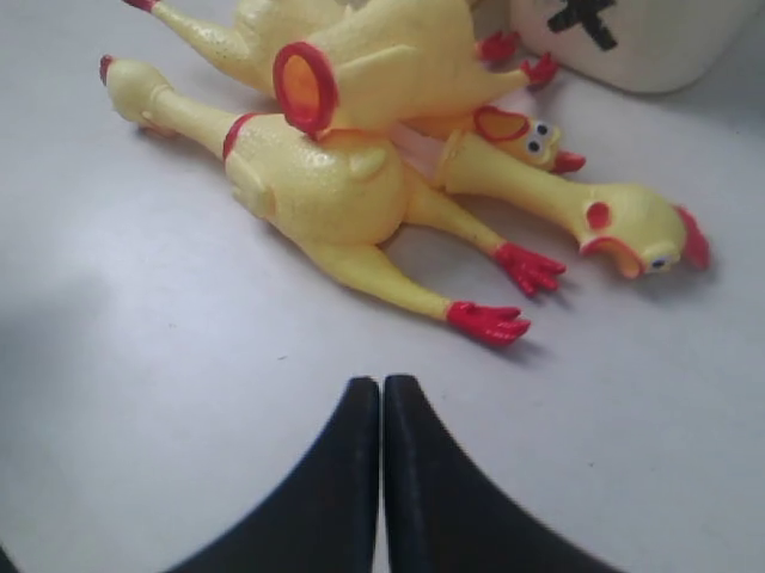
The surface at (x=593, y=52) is twenty-eight millimetres above the table.
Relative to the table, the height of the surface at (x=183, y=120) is forty-two millimetres.
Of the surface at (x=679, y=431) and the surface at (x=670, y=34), the surface at (x=670, y=34) is higher.
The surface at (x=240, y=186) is forty-five millimetres above the table.
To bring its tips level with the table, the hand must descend two hundred one millimetres.
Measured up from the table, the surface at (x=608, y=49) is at thirty-six millimetres.
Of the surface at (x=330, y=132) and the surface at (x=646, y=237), the surface at (x=330, y=132) is higher.
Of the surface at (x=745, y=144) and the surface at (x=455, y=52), the surface at (x=745, y=144) is lower.
